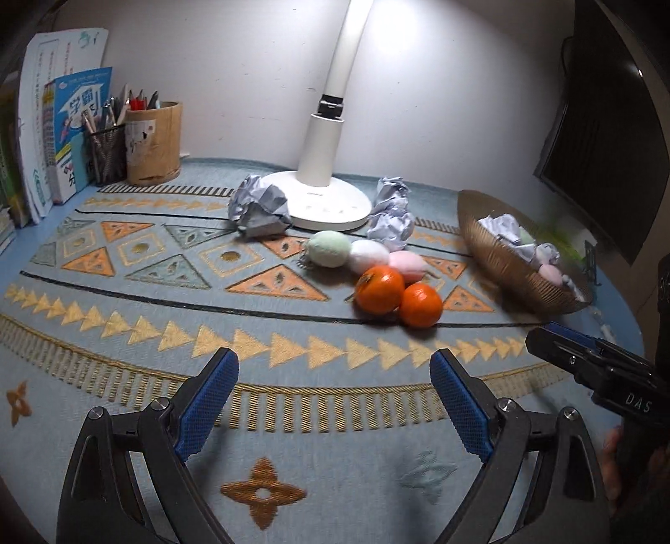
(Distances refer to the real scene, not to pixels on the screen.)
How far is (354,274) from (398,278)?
57 millimetres

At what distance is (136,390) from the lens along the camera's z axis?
11.5 centimetres

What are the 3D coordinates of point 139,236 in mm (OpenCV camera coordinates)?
(-206, -46, 216)

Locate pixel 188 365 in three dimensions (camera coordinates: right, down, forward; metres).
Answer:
(-0.093, 0.056, 0.141)

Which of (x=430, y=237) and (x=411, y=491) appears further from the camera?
(x=430, y=237)

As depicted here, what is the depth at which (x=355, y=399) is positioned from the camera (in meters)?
0.154

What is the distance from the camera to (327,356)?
0.174 meters

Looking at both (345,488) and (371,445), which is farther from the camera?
(371,445)

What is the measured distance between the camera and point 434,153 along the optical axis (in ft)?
1.292

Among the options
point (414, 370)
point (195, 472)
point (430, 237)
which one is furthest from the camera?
point (430, 237)

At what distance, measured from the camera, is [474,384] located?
7.9 centimetres

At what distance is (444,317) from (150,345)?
25.1 centimetres

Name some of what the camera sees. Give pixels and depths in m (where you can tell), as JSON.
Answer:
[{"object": "patterned mat", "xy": [167, 293], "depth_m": 0.177}, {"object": "woven basket", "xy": [511, 272], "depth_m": 0.232}, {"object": "dark monitor", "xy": [607, 125]}, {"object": "white desk lamp", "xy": [323, 183], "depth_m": 0.349}]

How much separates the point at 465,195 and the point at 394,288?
10.34 inches

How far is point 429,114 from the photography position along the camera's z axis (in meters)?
0.345

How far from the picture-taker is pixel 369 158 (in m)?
0.399

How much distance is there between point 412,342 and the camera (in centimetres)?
20.0

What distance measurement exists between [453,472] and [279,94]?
18.96 inches
